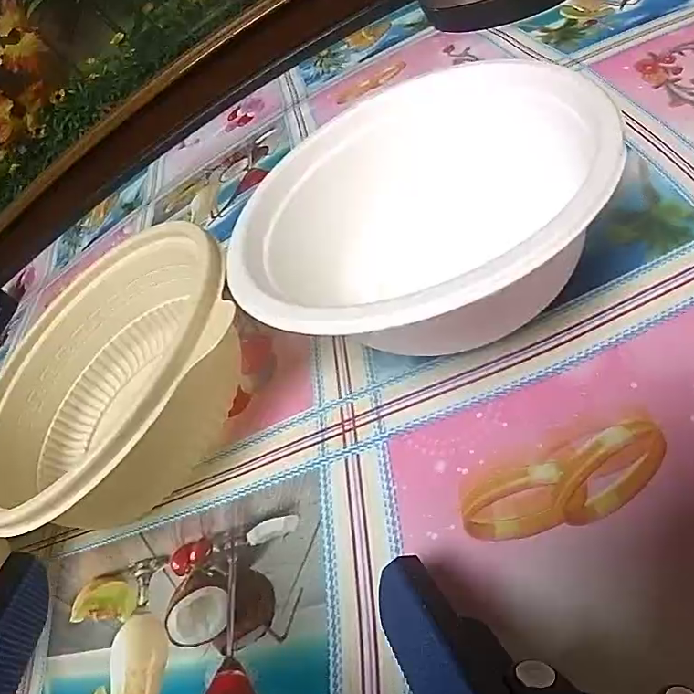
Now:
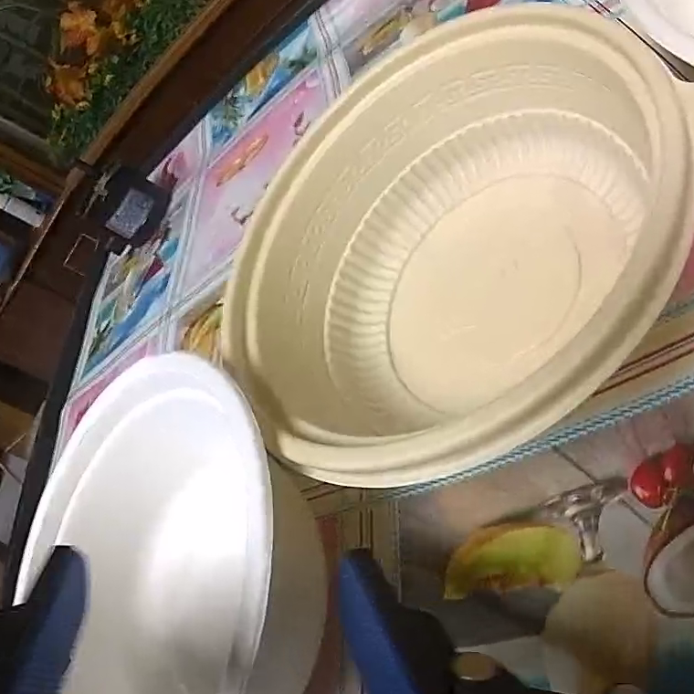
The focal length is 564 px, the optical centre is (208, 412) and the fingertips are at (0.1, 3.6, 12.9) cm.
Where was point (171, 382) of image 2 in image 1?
out of view
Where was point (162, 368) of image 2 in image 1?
out of view
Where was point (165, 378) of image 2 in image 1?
out of view
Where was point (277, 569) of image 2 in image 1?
out of view
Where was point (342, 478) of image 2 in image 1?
out of view
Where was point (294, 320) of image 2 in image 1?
[20, 435]
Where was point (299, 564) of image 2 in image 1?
out of view
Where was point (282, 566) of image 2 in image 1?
out of view
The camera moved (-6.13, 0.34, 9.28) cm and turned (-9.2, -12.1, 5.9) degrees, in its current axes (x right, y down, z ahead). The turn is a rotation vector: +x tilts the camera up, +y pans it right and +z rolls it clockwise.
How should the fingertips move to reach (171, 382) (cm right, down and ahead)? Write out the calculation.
Same point in image 1: out of view, so can't triangulate
Depth ≈ 17.0 cm
Right of the camera = (x − centre x) × depth / focal length = (171 − 208) × 17.0 / 564 = -1.1 cm
Down from the camera = (y − centre y) × depth / focal length = (382 − 412) × 17.0 / 564 = -0.9 cm
From the fingertips = (right, down, depth) − fingertips = (-1.1, -0.9, 17.0) − (0.1, 3.6, 12.9) = (-1.2, -4.5, 4.1) cm
Is that point where the fingertips would close? no
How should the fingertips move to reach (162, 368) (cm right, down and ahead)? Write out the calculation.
Same point in image 1: out of view, so can't triangulate
Depth ≈ 17.3 cm
Right of the camera = (x − centre x) × depth / focal length = (162 − 208) × 17.3 / 564 = -1.4 cm
Down from the camera = (y − centre y) × depth / focal length = (368 − 412) × 17.3 / 564 = -1.3 cm
From the fingertips = (right, down, depth) − fingertips = (-1.4, -1.3, 17.3) − (0.1, 3.6, 12.9) = (-1.5, -4.9, 4.4) cm
Is that point where the fingertips would close? no
